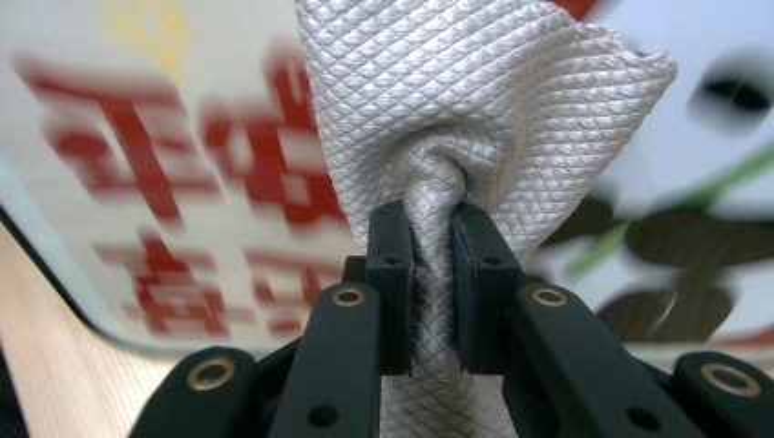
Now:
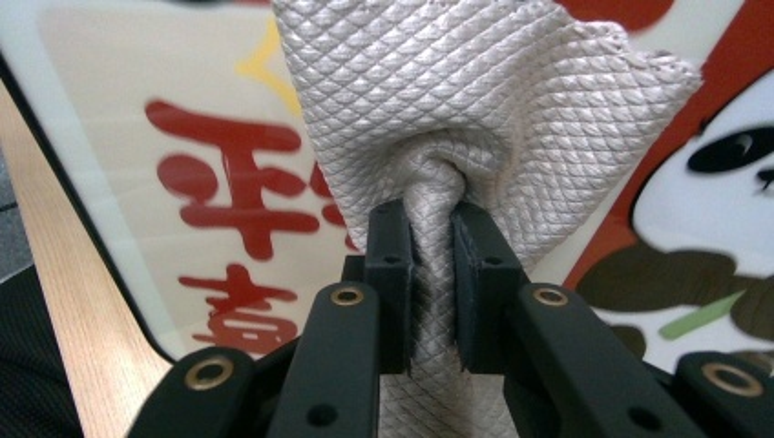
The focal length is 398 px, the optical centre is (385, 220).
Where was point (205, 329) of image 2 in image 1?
[134, 300]
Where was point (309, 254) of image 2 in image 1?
[224, 220]
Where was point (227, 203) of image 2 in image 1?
[133, 169]
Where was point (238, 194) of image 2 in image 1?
[143, 159]
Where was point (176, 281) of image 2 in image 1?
[96, 252]
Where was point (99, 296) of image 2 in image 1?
[38, 276]
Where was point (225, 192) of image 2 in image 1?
[130, 158]
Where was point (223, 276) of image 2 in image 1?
[143, 245]
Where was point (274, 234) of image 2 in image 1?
[186, 200]
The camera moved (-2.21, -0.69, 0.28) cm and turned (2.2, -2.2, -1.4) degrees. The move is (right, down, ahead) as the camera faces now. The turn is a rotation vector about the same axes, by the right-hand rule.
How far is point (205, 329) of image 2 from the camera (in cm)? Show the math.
In image 1: (134, 300)
Lens distortion: small
Without the rotation = (134, 300) rotated by (-2.2, 2.2, 1.4) degrees = (151, 308)
Parallax in x = 151 - 205 = -54 px
Pixels from centre = 151 - 385 = -234 px
Depth = (focal length * move right - pixels from centre * move ahead) / parallax = (398 * (-2.21) - (-234) * 0.28) / (-54) = (-879.58 - (-65.52)) / (-54) = -814.06 / (-54) = 15.1 cm
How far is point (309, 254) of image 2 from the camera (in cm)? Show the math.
In image 1: (224, 220)
Lens distortion: small
Without the rotation = (224, 220) rotated by (-2.2, 2.2, 1.4) degrees = (241, 231)
Parallax in x = 241 - 309 = -68 px
Pixels from centre = 241 - 385 = -144 px
Depth = (focal length * move right - pixels from centre * move ahead) / parallax = (398 * (-2.21) - (-144) * 0.28) / (-68) = (-879.58 - (-40.32)) / (-68) = -839.26 / (-68) = 12.3 cm
